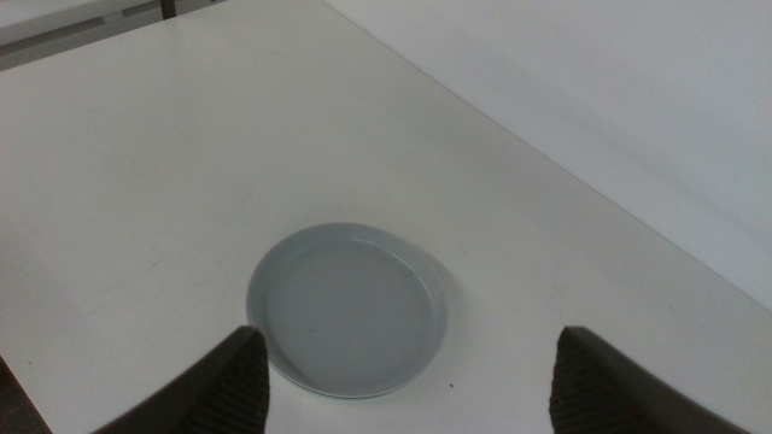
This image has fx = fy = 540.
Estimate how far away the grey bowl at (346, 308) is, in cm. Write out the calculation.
True span ≈ 18.6 cm
Edge pixels: (247, 311), (446, 311)
Span in the image = 446 - 247 = 199 px
Distance = focal length × true span / span in the image = 540 × 18.6 / 199 = 50.5 cm
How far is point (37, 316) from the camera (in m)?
0.486
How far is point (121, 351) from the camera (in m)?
0.475
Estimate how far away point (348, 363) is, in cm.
49.1
